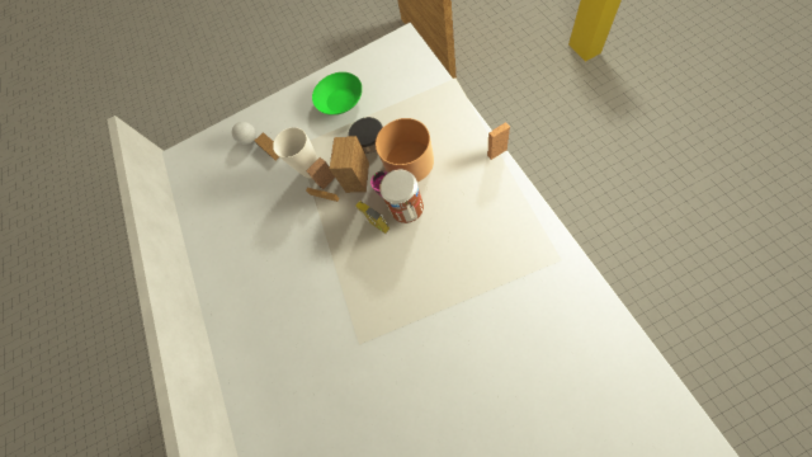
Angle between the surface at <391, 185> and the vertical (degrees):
90 degrees
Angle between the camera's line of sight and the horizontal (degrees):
66 degrees
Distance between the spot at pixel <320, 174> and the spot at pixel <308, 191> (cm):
5.1 cm
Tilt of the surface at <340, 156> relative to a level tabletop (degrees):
0 degrees
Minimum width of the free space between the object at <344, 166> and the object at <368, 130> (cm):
2.5 cm
